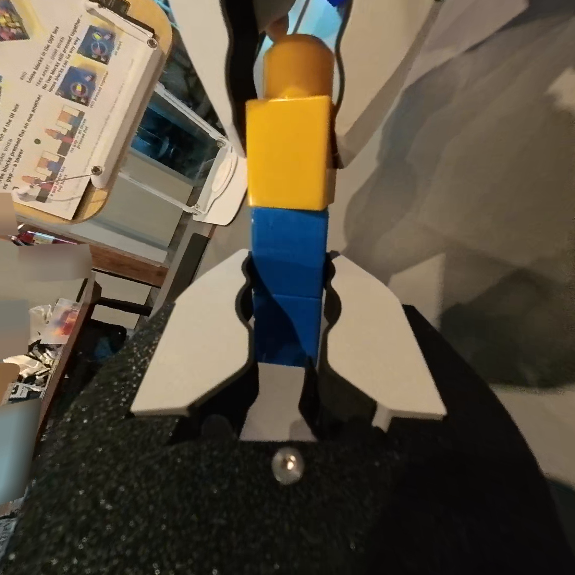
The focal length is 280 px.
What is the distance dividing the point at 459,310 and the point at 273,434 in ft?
0.49

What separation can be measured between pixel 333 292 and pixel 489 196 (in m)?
0.10

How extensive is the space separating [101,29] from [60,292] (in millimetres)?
3731

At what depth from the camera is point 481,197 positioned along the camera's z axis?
0.14 meters

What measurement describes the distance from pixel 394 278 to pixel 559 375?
0.263ft

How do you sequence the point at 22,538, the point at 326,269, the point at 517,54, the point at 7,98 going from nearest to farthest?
the point at 22,538 → the point at 326,269 → the point at 517,54 → the point at 7,98

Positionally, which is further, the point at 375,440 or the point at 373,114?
the point at 373,114

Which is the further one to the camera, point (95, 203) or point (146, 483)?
point (95, 203)

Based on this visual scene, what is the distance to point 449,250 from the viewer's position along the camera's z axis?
0.14 metres

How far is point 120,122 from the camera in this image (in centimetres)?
34.0

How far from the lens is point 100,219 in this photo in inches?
125.71

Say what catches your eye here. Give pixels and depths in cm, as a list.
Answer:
- yellow block (286, 154): 9.9 cm
- wooden board (158, 16): 36.7 cm

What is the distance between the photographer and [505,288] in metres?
0.12

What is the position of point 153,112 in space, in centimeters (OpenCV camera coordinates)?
(-169.9, -224.1, 338.1)

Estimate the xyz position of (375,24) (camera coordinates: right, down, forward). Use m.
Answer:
(0.024, -0.073, 0.073)

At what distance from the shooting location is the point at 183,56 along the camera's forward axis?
301.2 centimetres

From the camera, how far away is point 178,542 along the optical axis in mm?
43

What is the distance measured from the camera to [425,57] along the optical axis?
19.4cm
